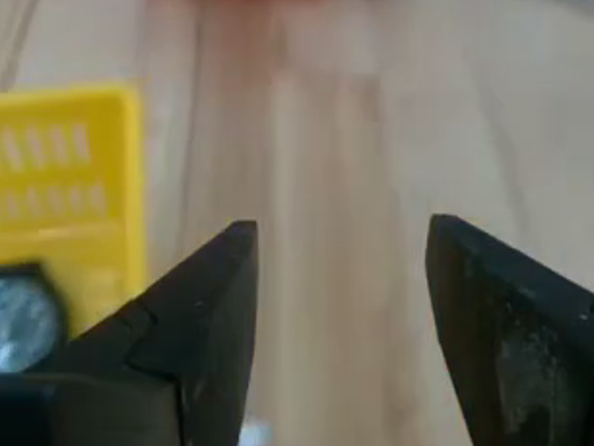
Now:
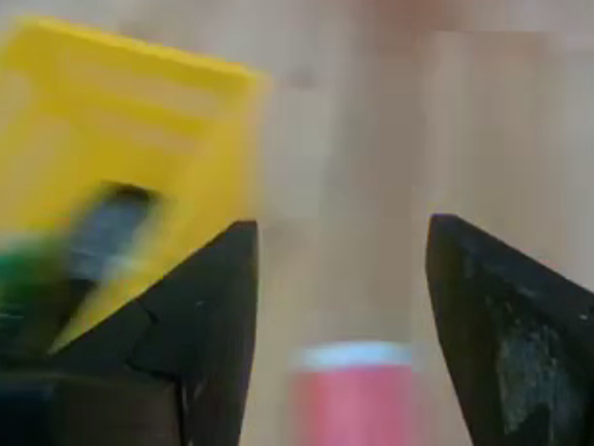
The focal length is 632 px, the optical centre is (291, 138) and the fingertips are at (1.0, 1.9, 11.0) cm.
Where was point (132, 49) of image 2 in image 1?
out of view
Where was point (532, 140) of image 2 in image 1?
[371, 184]
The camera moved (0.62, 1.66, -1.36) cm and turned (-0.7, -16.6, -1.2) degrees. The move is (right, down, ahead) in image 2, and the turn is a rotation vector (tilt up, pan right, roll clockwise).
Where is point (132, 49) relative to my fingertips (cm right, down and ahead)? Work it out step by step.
Match in image 1: out of view, so can't triangulate
Depth ≈ 21.6 cm
Right of the camera = (x - centre x) · depth / focal length = (132 - 291) · 21.6 / 632 = -5.4 cm
Down from the camera = (y - centre y) · depth / focal length = (49 - 138) · 21.6 / 632 = -3.0 cm
Offset = (right, down, depth) - fingertips = (-5.4, -3.0, 21.6) - (1.0, 1.9, 11.0) = (-6.4, -4.9, 10.6) cm
Between the fingers? no
